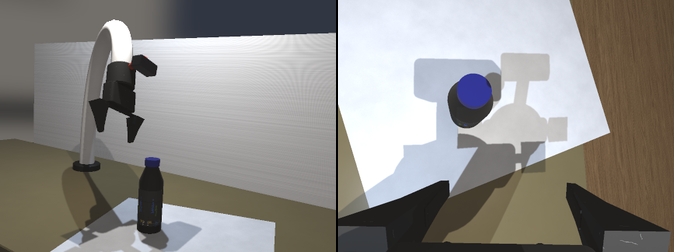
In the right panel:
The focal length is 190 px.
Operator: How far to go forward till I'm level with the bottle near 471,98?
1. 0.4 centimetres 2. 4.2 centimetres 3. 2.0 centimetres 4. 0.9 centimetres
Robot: 2.
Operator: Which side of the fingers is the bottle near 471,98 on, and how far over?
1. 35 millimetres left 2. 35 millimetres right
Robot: 1.
